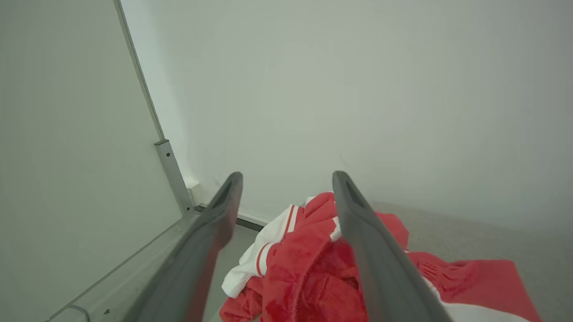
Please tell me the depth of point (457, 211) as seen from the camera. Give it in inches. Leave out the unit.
18.4

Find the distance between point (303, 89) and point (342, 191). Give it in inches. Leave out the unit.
18.8

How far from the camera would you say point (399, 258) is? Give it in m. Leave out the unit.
0.067

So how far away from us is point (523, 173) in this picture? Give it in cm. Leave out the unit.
39.4

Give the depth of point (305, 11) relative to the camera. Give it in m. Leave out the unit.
0.475

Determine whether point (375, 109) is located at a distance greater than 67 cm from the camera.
nope

